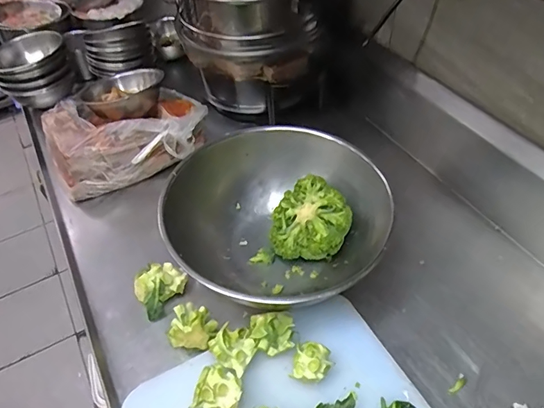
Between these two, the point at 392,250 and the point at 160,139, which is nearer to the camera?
the point at 392,250

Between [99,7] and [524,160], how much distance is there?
1.033 meters

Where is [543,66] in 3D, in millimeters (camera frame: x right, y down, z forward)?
(379, -192, 624)

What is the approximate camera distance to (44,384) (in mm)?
1568

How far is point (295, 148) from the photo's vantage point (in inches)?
31.00

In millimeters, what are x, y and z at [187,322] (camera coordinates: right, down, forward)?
(-117, 164, 617)

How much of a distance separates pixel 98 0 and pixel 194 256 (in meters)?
0.793

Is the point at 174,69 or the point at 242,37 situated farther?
the point at 174,69

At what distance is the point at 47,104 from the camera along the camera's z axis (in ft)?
3.396

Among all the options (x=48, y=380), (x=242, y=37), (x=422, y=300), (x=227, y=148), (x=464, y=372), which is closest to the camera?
(x=464, y=372)

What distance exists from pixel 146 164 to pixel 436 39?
0.577 meters

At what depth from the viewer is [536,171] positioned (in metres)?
0.692

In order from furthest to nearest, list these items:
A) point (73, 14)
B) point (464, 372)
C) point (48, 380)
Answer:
1. point (48, 380)
2. point (73, 14)
3. point (464, 372)

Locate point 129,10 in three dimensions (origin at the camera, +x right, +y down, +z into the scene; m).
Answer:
(-0.365, -0.494, 1.143)

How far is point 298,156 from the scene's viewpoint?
0.794m

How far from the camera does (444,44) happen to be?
77.1 centimetres

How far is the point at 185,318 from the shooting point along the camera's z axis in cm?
61.8

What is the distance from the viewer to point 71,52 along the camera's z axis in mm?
1027

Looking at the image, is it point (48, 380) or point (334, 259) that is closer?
point (334, 259)

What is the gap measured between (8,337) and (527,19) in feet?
5.889

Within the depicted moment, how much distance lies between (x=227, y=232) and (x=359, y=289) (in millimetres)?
240

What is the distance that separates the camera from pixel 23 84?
0.963 m

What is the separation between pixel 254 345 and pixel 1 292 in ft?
5.042
